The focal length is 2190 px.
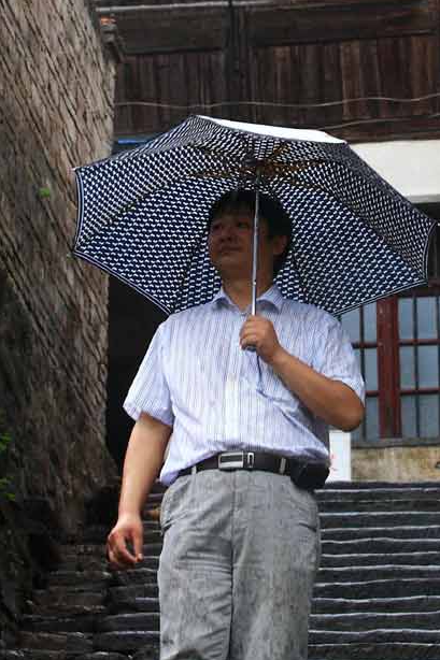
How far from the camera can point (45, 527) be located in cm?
1194

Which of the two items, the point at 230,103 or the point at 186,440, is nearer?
the point at 186,440

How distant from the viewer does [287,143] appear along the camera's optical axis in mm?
6303

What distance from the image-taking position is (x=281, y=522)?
5696mm

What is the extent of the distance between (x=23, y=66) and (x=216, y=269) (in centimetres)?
754

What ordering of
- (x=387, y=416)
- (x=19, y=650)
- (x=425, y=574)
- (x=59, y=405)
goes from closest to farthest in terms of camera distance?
(x=19, y=650), (x=425, y=574), (x=59, y=405), (x=387, y=416)

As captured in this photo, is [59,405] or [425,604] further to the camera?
[59,405]

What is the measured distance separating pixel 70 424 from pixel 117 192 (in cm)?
754

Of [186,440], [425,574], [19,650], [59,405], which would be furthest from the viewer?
[59,405]

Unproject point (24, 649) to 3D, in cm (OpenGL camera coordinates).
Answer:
(-88, -143, -994)

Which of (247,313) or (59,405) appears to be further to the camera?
(59,405)

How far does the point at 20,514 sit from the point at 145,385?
223 inches

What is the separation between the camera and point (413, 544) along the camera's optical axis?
11.5 metres

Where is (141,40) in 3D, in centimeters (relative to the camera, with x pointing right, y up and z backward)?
(-70, 256, -1920)

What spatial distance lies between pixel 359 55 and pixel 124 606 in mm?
9006

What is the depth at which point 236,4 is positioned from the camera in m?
18.9

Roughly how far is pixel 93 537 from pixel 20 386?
1.00 meters

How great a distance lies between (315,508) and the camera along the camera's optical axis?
586 centimetres

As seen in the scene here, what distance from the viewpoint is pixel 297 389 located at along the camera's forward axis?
5851 mm

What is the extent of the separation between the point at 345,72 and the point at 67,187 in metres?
4.73

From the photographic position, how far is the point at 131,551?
5844 mm

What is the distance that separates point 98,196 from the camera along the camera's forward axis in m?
6.67

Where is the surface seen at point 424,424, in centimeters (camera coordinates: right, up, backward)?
(167, -77, -1788)
